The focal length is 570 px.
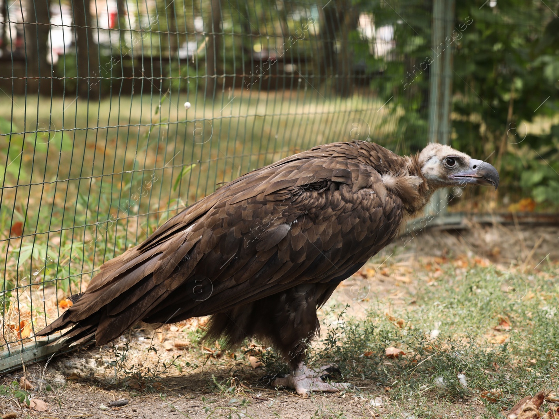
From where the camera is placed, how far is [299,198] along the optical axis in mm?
3352

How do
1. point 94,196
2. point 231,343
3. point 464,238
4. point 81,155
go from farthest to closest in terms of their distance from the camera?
point 81,155 > point 464,238 > point 94,196 > point 231,343

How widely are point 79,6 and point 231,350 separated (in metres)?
9.57

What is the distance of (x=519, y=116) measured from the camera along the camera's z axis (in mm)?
6988

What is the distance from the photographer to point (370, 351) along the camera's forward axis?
156 inches

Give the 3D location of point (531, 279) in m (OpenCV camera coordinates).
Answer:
(2.50, 0.69, 5.65)

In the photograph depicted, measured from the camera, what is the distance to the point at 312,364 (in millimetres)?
3938

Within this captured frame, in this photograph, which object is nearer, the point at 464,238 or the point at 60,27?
the point at 60,27

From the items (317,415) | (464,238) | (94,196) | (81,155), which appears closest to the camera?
(317,415)

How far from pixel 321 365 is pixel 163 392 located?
1.09 meters

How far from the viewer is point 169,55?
18.7ft

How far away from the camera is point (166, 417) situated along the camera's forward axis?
312cm

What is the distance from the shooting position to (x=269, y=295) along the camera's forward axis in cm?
343

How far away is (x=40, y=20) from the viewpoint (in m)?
10.8

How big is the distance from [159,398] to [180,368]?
0.44m

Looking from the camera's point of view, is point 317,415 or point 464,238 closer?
point 317,415

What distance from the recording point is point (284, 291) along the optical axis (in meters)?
3.50

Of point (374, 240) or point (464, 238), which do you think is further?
point (464, 238)

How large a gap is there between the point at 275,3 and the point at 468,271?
3094 millimetres

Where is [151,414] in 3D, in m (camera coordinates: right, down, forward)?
(-0.71, 1.14, 3.15)

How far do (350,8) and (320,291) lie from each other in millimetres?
3420

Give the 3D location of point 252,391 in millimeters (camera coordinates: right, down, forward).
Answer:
(-168, 1127, 3513)

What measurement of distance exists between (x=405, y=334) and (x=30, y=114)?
361 inches
